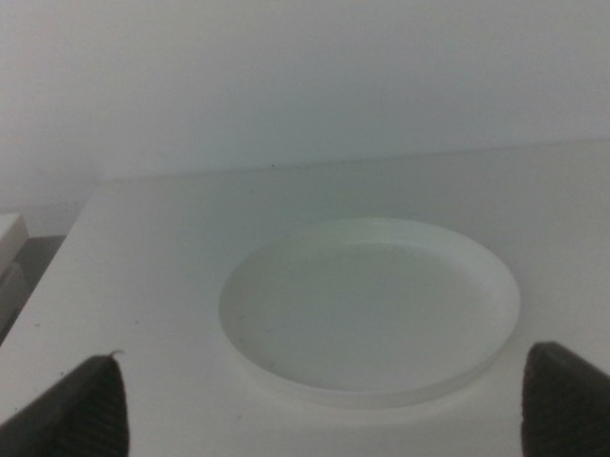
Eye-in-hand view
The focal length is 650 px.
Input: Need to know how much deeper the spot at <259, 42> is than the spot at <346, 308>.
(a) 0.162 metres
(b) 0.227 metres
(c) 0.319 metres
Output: (a)
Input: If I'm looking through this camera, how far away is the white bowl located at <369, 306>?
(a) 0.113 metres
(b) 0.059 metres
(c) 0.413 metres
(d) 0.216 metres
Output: (c)
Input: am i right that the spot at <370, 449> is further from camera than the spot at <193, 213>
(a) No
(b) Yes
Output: (a)
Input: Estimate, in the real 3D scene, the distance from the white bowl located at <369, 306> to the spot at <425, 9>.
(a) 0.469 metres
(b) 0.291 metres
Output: (b)
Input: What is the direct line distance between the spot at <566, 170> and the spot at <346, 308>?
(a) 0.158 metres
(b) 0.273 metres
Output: (b)
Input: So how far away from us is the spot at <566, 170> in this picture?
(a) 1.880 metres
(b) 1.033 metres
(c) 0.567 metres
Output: (c)
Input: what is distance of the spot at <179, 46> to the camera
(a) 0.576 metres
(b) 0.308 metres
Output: (a)
